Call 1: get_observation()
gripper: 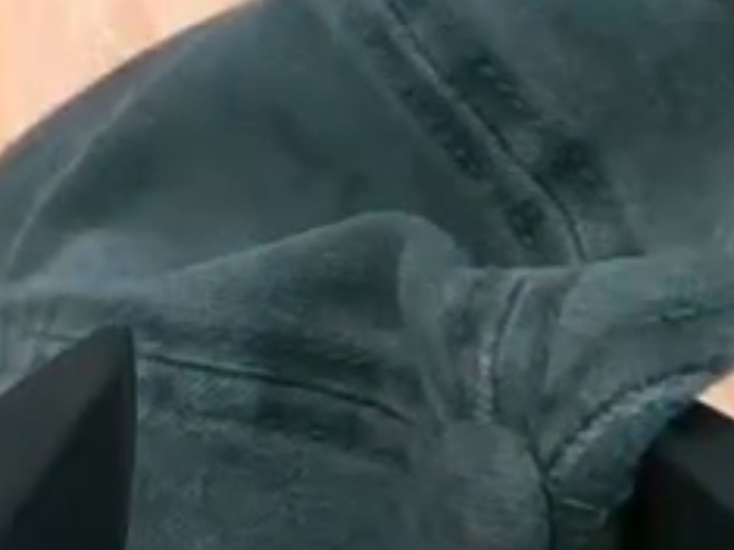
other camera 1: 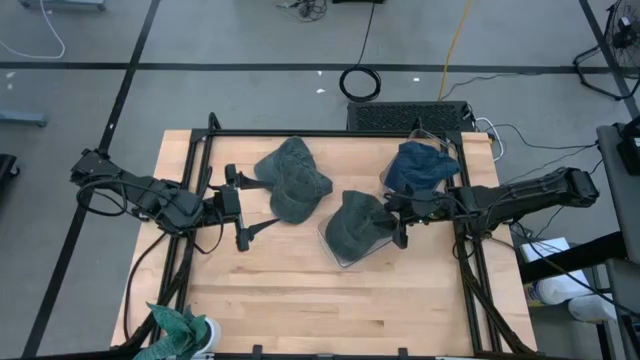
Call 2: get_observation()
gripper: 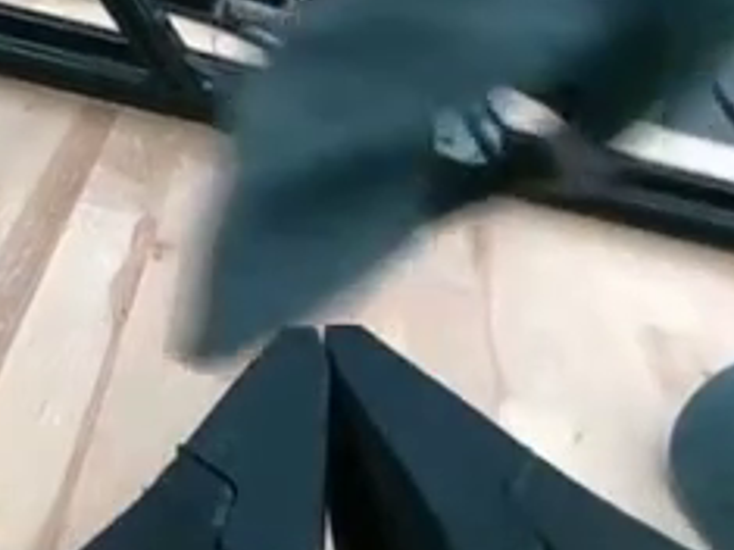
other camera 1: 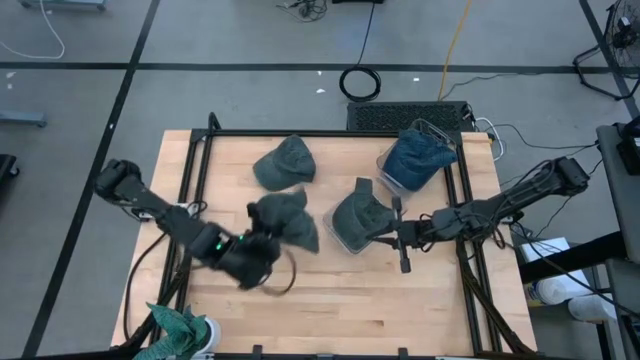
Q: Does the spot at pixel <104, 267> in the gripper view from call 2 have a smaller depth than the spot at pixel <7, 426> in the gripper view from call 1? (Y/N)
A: N
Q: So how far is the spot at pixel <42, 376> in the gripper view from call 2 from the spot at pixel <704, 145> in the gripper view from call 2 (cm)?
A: 59.4 cm
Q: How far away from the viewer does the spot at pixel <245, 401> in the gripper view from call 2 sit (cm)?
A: 8.5 cm
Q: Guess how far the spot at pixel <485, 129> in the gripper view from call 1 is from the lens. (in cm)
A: 11.9 cm
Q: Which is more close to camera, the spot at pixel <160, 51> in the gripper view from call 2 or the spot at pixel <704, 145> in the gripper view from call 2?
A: the spot at pixel <160, 51> in the gripper view from call 2
